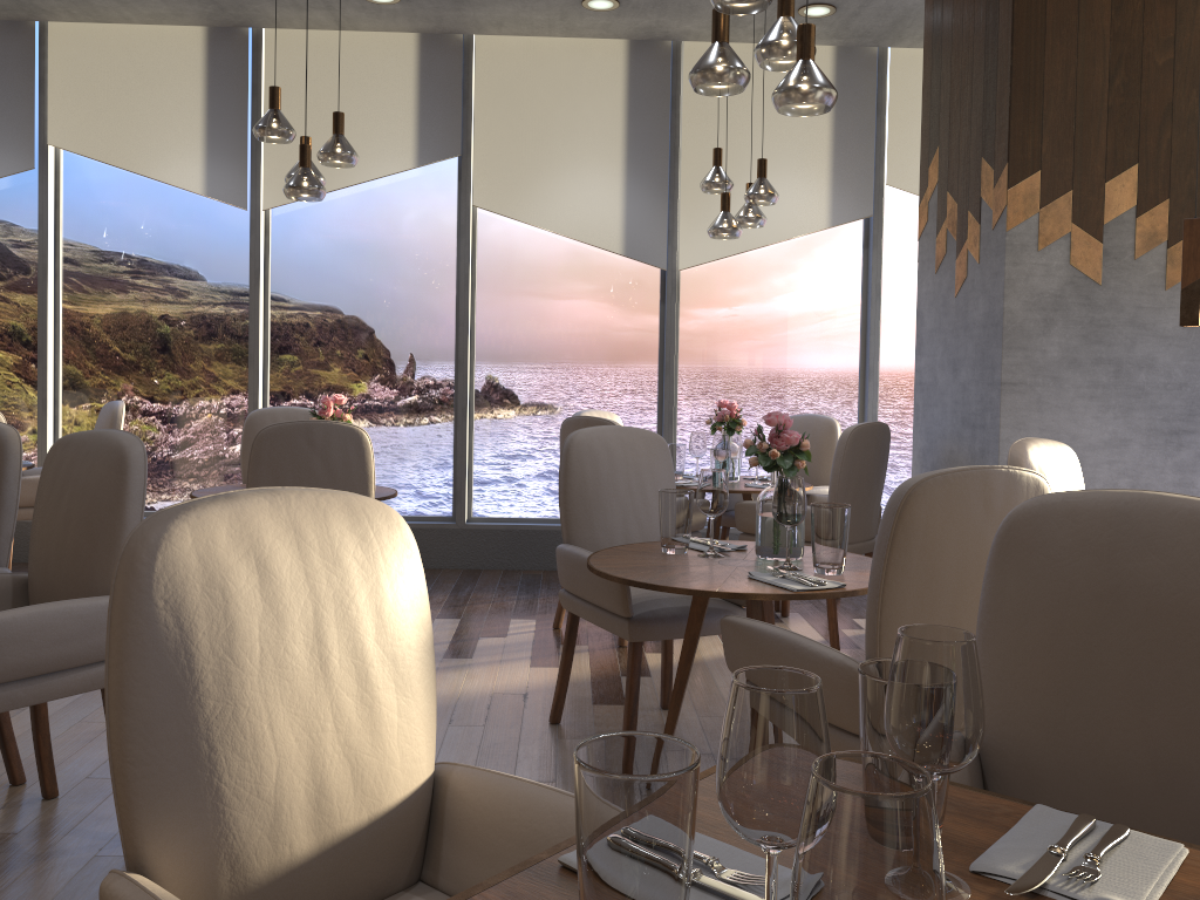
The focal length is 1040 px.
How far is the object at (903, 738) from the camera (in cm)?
109.9
